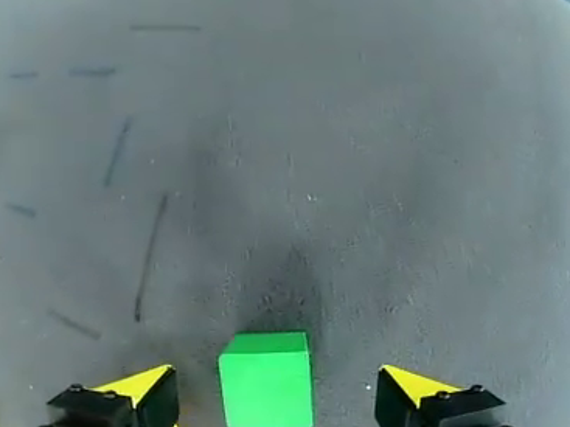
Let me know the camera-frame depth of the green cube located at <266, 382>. 3.7 in
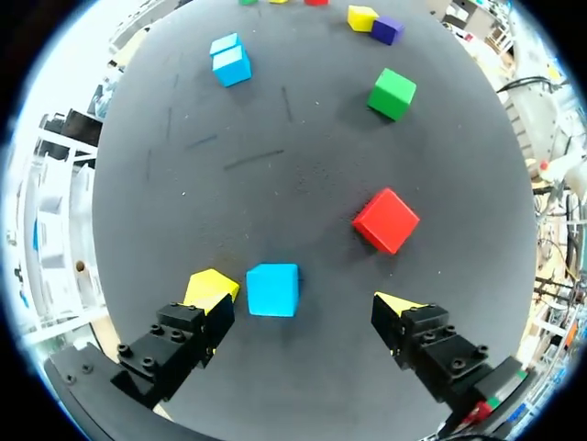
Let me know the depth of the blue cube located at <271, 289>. 4.5 in
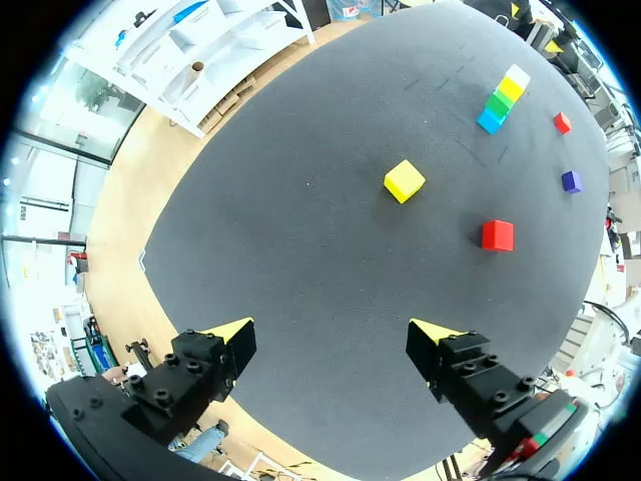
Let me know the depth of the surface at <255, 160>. 10.1 in
